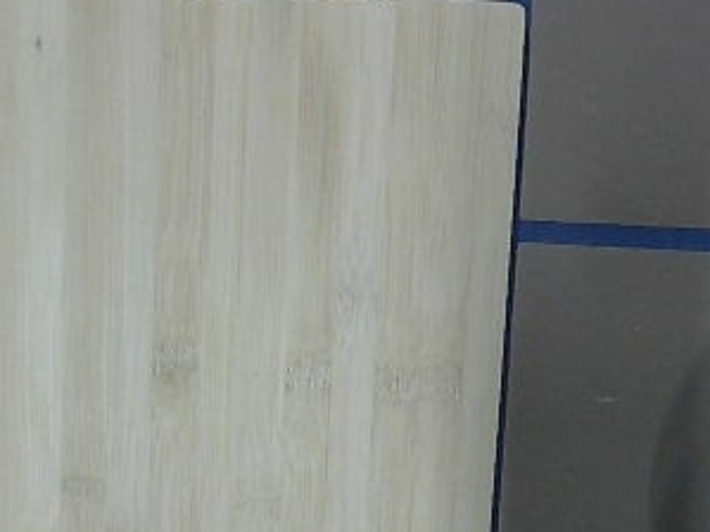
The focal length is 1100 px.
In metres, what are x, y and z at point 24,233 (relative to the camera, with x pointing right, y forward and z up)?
(-0.138, 0.484, 0.013)

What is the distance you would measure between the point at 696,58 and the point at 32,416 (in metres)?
0.33

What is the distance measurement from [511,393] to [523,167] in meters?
0.10

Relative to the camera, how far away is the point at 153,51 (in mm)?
470

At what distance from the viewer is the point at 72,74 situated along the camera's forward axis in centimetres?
47.4

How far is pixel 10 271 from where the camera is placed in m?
0.49

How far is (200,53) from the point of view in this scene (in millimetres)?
469

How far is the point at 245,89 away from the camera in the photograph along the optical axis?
1.538 ft

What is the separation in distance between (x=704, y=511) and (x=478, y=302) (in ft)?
0.48

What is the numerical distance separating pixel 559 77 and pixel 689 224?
3.40 inches

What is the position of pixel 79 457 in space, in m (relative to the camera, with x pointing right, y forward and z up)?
(-0.120, 0.494, -0.084)

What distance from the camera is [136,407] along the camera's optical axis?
48.9cm

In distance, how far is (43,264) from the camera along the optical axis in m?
0.48

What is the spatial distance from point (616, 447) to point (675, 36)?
7.21 inches

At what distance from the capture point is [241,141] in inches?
18.55

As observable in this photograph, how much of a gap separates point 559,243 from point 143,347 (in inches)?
7.32

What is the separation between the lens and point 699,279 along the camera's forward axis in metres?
0.48

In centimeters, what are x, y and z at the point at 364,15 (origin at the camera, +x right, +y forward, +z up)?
(0.5, 46.2, 10.3)
